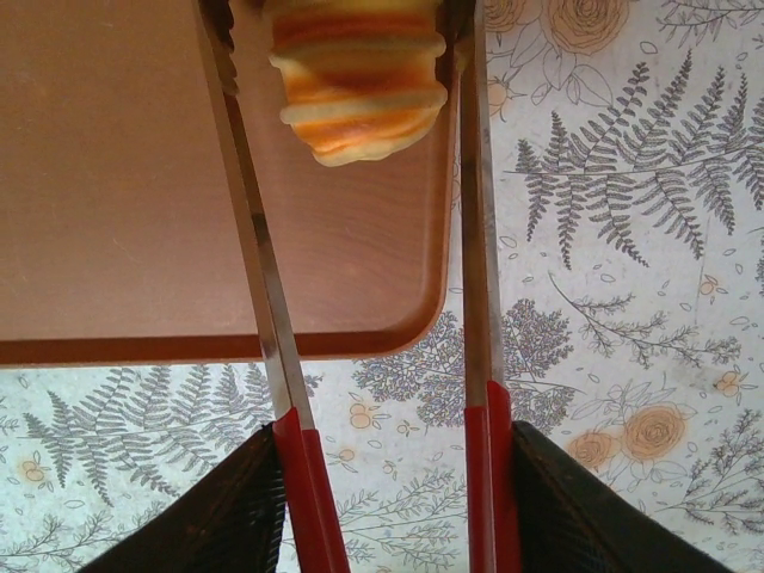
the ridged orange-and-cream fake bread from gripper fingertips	5.1 inches
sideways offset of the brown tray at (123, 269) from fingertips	Left: 4.9 inches
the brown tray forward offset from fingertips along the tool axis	5.0 inches
